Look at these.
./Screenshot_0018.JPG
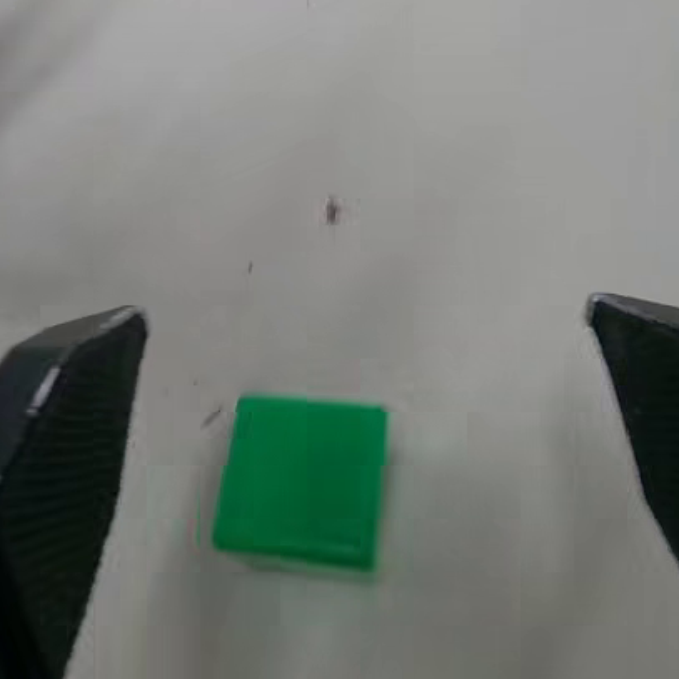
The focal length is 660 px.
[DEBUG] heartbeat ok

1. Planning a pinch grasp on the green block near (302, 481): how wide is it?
2.9 cm
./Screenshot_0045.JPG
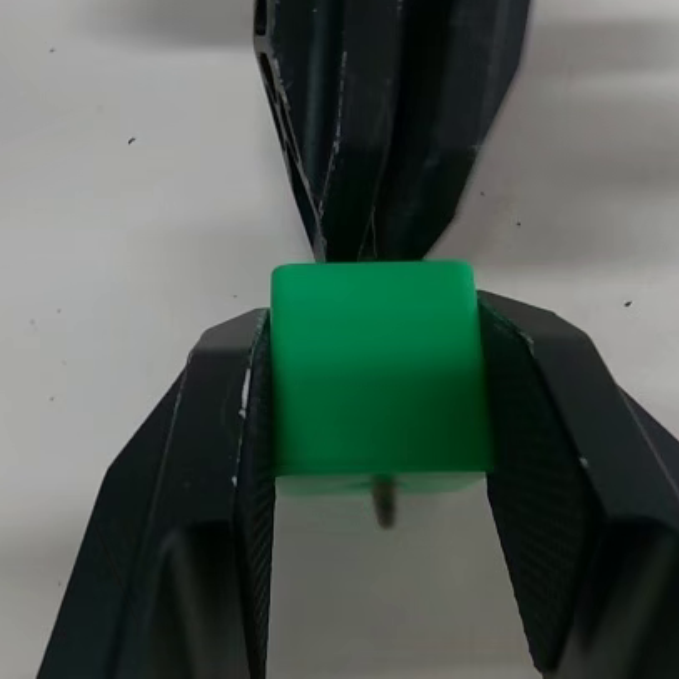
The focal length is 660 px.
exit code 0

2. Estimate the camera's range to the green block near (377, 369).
8.2 cm
